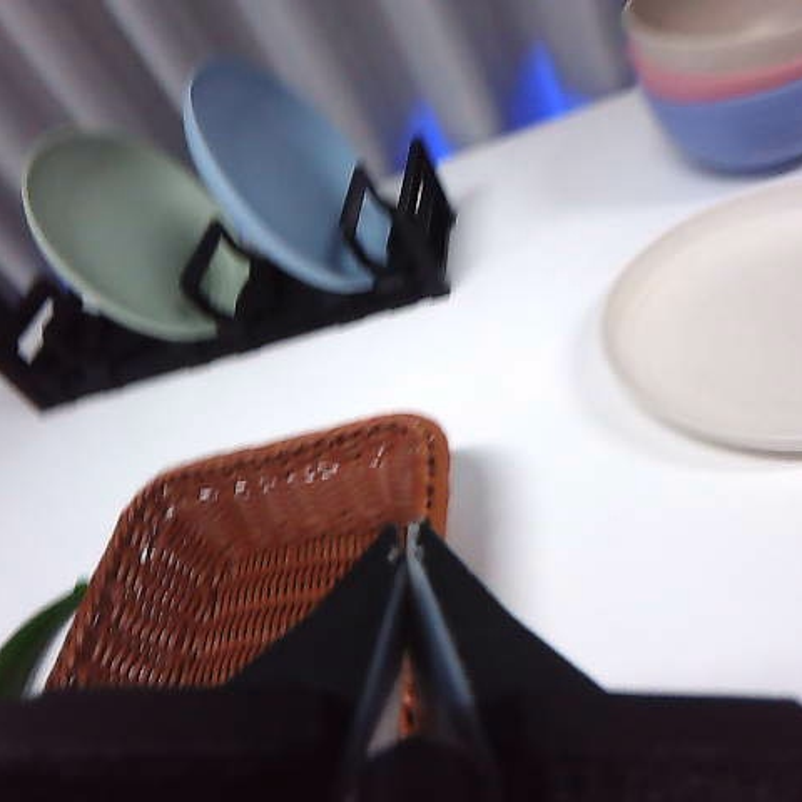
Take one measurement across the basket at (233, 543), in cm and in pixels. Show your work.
Physical span ≈ 21.9 cm
Opposite edges: (48, 677), (424, 418)
Apparent span = sqrt((424 - 48)^2 + (677 - 418)^2) = 457 px
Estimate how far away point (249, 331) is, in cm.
60.7
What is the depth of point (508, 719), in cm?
6.3
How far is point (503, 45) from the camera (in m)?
0.67
